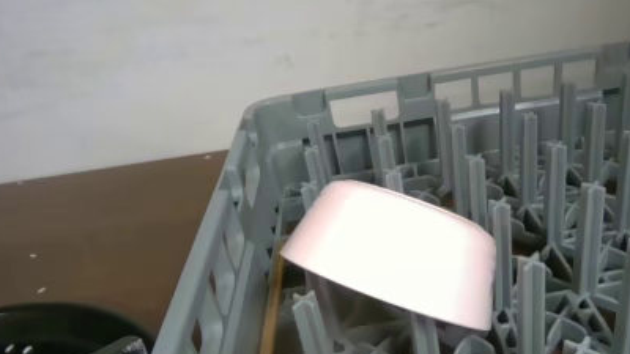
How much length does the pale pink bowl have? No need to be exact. About 100 millimeters.
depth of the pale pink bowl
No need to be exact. About 236 millimeters.
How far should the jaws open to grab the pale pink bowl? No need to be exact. About 51 millimeters.
